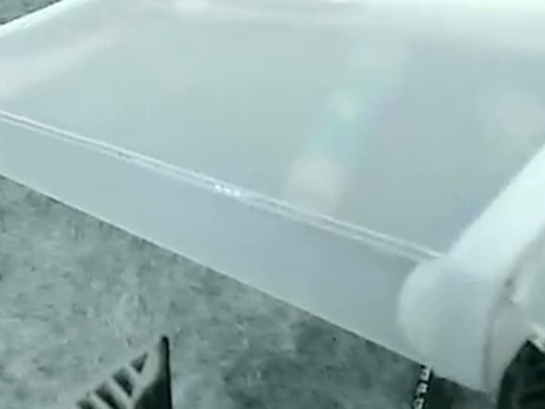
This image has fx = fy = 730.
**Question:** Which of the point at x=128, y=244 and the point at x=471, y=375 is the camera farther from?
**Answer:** the point at x=128, y=244

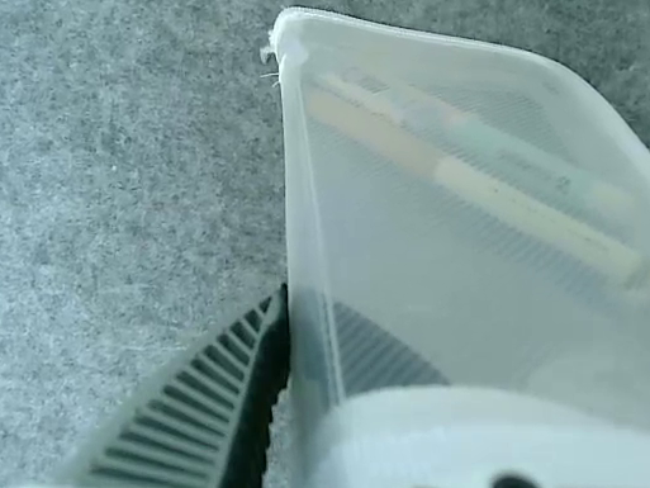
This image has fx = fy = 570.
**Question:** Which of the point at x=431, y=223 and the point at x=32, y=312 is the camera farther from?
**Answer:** the point at x=32, y=312

